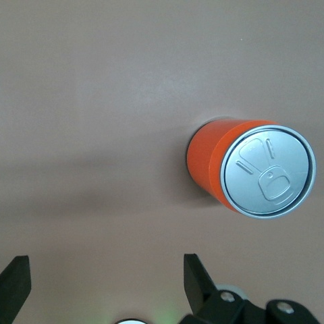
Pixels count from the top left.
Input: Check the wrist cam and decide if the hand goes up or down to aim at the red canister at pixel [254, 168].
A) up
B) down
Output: A)
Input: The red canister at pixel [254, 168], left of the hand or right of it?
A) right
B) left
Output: A)
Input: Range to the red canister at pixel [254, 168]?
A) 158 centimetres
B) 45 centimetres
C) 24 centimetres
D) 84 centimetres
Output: B)
